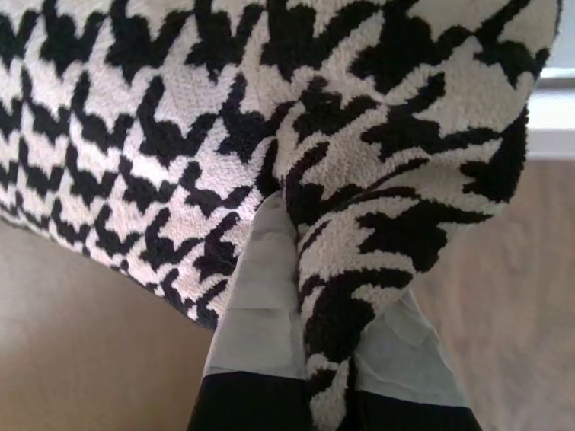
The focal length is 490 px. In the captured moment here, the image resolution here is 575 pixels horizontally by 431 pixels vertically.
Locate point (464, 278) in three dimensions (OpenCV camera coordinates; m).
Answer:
(0.120, 0.043, 0.340)

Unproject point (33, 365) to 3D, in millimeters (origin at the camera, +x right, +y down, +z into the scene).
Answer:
(-319, 188, 590)

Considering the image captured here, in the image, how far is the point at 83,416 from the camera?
0.577 metres

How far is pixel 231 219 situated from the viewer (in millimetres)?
156

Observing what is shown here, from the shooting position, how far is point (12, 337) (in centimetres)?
58.8

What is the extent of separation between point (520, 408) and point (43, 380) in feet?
1.753

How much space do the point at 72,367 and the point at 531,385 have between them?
0.477 meters

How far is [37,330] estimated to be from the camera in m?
0.572

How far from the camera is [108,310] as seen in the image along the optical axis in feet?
1.647

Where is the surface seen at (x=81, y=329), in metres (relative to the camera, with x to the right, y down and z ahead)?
(-0.231, 0.127, 0.532)

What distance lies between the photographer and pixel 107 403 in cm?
55.0

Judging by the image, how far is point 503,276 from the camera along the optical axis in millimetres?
329

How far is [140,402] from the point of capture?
525 mm

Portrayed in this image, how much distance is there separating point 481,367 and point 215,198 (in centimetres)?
28.0

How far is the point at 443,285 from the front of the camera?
1.143 ft
